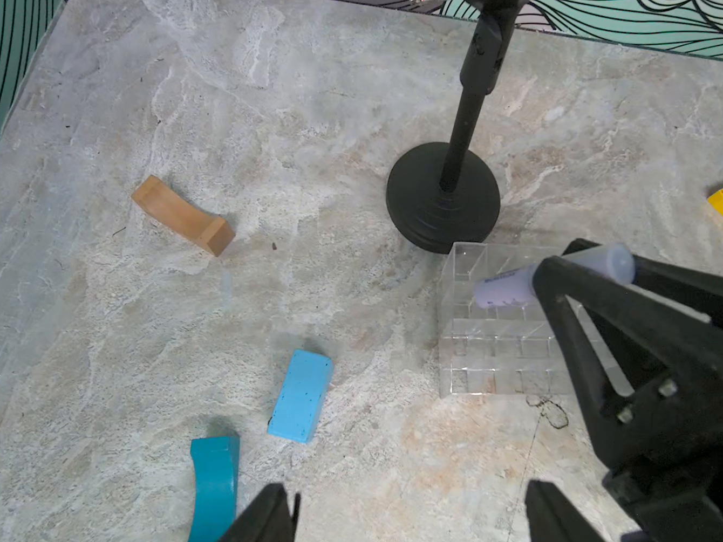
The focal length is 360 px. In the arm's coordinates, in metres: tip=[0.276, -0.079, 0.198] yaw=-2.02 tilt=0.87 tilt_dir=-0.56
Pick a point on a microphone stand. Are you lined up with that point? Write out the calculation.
Microphone stand: pixel (438, 198)
Spot straight below the gripper: (376, 471)
Error right in the image ≈ 0.048 m
Error up in the image ≈ 0.218 m
Image right, in the arm's axes = (cos(yaw), sin(yaw)) = (cos(-2.02), sin(-2.02)) = (-0.434, -0.901)
Image up, in the arm's axes = (-sin(yaw), cos(yaw)) = (0.901, -0.434)
Move = error right × image right + error up × image up = 0.048 × (-0.434, -0.901) + 0.218 × (0.901, -0.434) = (0.176, -0.138) m
Target = tip + move = (0.276, -0.079) + (0.176, -0.138) = (0.452, -0.217) m
Length of the move = √(0.176² + (-0.138)²) = 0.224 m
Lined up (within 0.02 m)? 0.224 ≥ 0.02, so no
